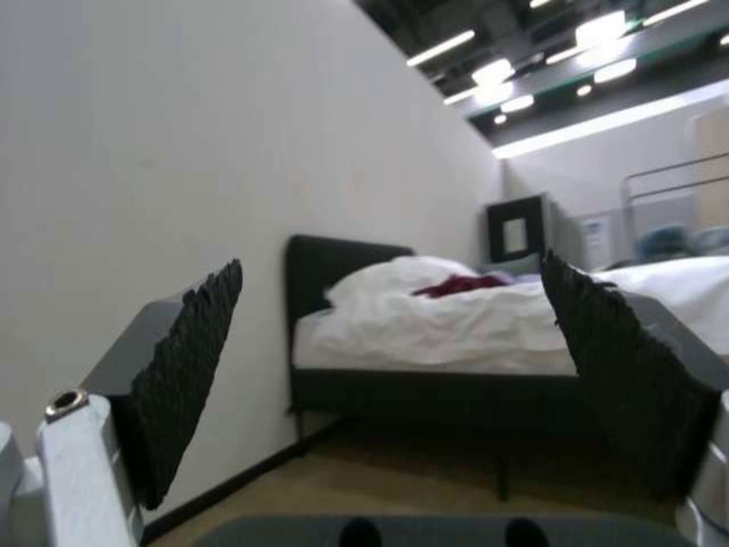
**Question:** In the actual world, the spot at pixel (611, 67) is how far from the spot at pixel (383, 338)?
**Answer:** approx. 6.79 meters

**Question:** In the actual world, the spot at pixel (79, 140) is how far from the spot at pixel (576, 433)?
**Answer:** approx. 1.68 meters

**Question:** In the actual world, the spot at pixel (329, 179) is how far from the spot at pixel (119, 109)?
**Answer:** approx. 1.14 meters

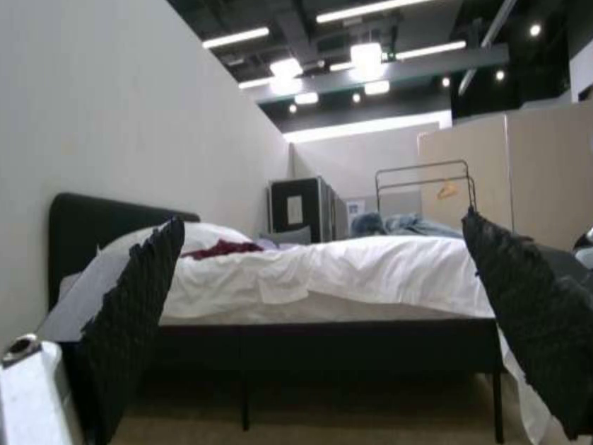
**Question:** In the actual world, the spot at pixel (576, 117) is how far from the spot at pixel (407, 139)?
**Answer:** approx. 2.30 meters

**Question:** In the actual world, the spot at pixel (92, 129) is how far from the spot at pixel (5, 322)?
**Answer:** approx. 0.88 meters

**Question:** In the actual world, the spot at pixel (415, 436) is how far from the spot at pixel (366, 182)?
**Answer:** approx. 4.63 meters

